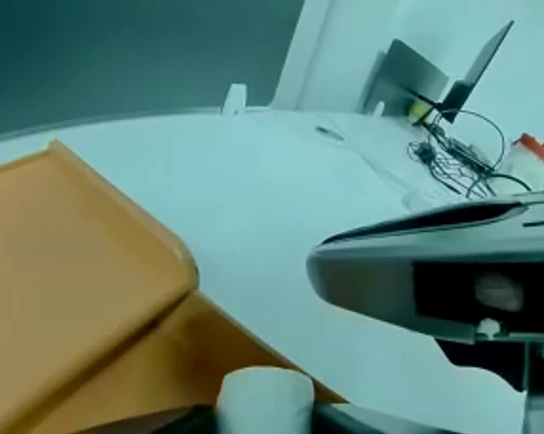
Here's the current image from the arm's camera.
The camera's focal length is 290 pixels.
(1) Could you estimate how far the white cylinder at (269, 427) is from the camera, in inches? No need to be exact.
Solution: Maybe 3 in.
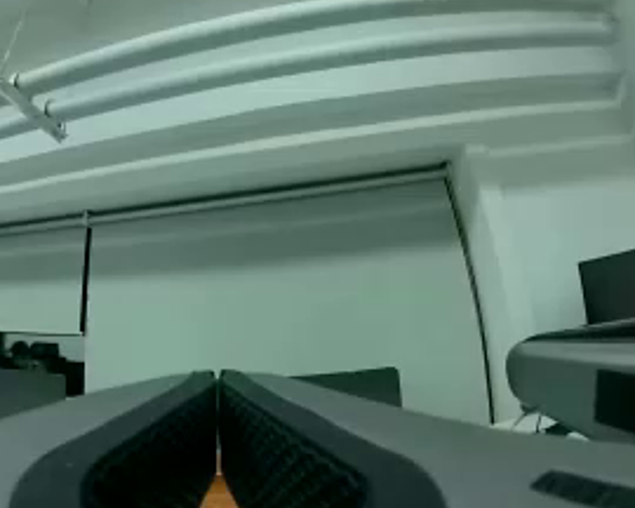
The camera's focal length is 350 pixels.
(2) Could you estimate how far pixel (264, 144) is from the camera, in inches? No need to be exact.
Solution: Maybe 57 in.
